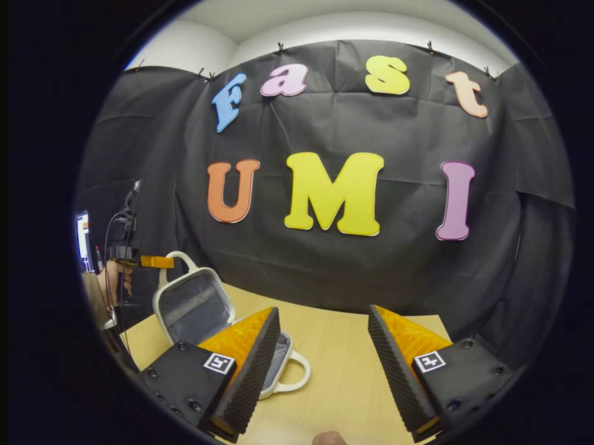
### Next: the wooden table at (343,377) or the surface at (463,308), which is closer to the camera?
The wooden table at (343,377).

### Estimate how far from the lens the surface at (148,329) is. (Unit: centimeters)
About 59.4 cm.

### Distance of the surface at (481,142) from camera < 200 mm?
No.

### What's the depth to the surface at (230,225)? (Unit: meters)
About 0.973 m.

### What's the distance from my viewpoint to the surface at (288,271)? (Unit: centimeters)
About 84.1 cm.

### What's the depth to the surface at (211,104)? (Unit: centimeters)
About 104.1 cm.

